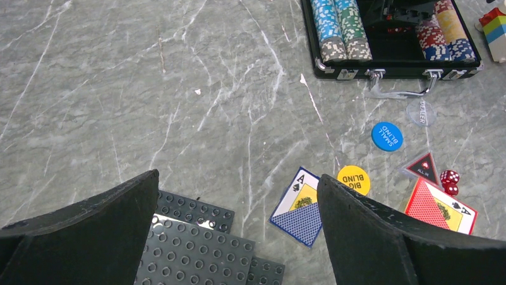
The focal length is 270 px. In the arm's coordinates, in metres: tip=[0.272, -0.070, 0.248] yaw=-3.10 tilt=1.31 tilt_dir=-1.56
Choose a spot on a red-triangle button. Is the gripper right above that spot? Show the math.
Red-triangle button: at (422, 169)
Going straight down, the gripper lands at: (227, 230)
Gap right in the picture ≈ 0.293 m
Gap up in the picture ≈ 0.095 m
Picture right, in the arm's axes = (cos(yaw), sin(yaw)) = (cos(-3.10), sin(-3.10)) = (-0.999, -0.042)
Picture up, in the arm's axes = (-sin(yaw), cos(yaw)) = (0.042, -0.999)
Move = gap right × picture right + gap up × picture up = 0.293 × (-0.999, -0.042) + 0.095 × (0.042, -0.999) = (-0.289, -0.107) m
Goal = tip + move = (0.272, -0.070) + (-0.289, -0.107) = (-0.017, -0.177) m
Length of the move = √((-0.289)² + (-0.107)²) = 0.308 m
Lined up (within 0.02 m)? 0.308 ≥ 0.02, so no
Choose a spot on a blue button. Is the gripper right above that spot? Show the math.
Blue button: at (386, 135)
Going straight down, the gripper lands at: (227, 230)
Gap right in the picture ≈ 0.247 m
Gap up in the picture ≈ 0.150 m
Picture right, in the arm's axes = (cos(yaw), sin(yaw)) = (cos(-3.10), sin(-3.10)) = (-0.999, -0.042)
Picture up, in the arm's axes = (-sin(yaw), cos(yaw)) = (0.042, -0.999)
Move = gap right × picture right + gap up × picture up = 0.247 × (-0.999, -0.042) + 0.150 × (0.042, -0.999) = (-0.240, -0.160) m
Goal = tip + move = (0.272, -0.070) + (-0.240, -0.160) = (0.032, -0.230) m
Length of the move = √((-0.240)² + (-0.160)²) = 0.288 m
Lined up (within 0.02 m)? 0.288 ≥ 0.02, so no
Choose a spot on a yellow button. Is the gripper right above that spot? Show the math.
Yellow button: at (354, 179)
Going straight down, the gripper lands at: (227, 230)
Gap right in the picture ≈ 0.183 m
Gap up in the picture ≈ 0.075 m
Picture right, in the arm's axes = (cos(yaw), sin(yaw)) = (cos(-3.10), sin(-3.10)) = (-0.999, -0.042)
Picture up, in the arm's axes = (-sin(yaw), cos(yaw)) = (0.042, -0.999)
Move = gap right × picture right + gap up × picture up = 0.183 × (-0.999, -0.042) + 0.075 × (0.042, -0.999) = (-0.180, -0.083) m
Goal = tip + move = (0.272, -0.070) + (-0.180, -0.083) = (0.092, -0.153) m
Length of the move = √((-0.180)² + (-0.083)²) = 0.198 m
Lined up (within 0.02 m)? 0.198 ≥ 0.02, so no
